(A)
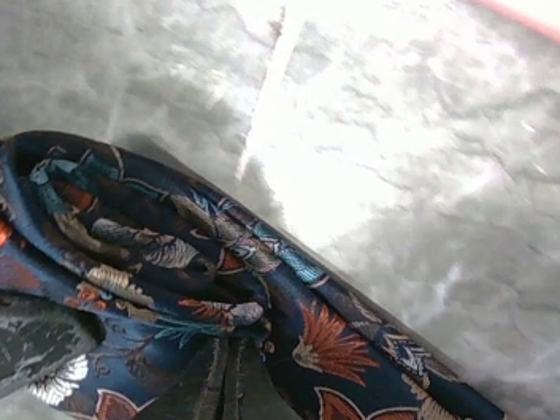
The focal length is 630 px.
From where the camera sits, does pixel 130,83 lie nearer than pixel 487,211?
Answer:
No
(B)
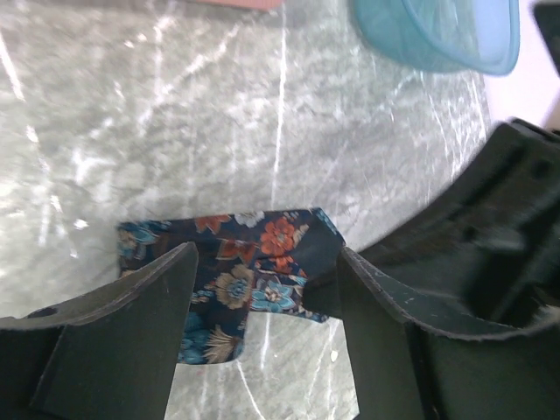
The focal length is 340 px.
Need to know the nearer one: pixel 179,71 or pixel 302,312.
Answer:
pixel 179,71
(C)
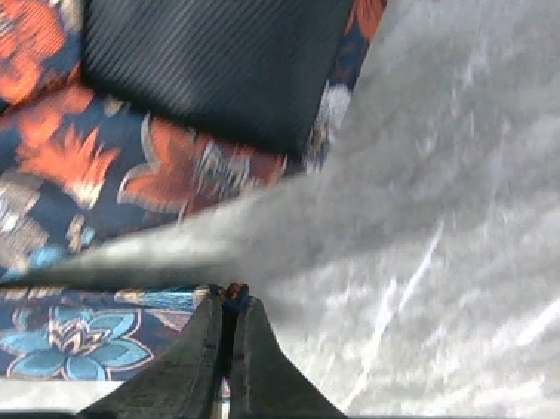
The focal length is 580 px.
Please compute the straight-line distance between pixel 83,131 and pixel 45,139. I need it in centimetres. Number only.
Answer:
0.9
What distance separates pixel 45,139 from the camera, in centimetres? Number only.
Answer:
12.0
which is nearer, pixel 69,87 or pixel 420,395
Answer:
pixel 69,87
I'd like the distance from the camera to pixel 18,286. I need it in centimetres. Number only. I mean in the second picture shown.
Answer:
18.7
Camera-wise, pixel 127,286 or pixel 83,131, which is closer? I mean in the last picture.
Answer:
pixel 83,131
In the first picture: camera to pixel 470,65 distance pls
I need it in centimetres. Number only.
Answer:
12.4
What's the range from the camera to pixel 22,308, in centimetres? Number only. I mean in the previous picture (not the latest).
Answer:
18.7
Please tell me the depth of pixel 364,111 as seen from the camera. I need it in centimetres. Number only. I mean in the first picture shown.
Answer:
13.4
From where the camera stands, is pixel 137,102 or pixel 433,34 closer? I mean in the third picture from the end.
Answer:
pixel 433,34
